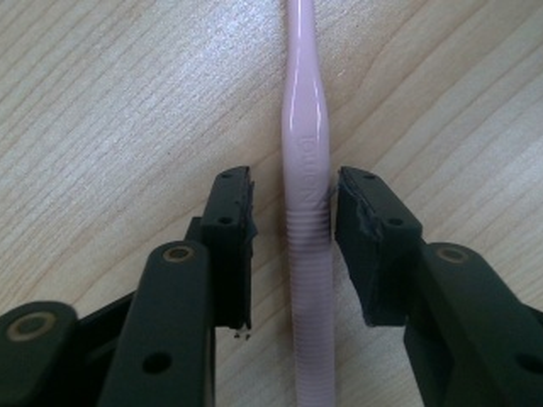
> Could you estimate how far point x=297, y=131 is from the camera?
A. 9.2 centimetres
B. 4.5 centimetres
A.
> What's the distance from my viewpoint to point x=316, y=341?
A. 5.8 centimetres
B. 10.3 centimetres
B.
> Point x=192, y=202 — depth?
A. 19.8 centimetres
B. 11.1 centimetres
B.
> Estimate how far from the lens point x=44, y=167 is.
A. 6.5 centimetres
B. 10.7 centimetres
B.
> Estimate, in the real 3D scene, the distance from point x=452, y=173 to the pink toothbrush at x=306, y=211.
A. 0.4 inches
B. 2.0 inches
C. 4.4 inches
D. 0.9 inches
B.
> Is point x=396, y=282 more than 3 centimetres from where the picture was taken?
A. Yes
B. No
A.
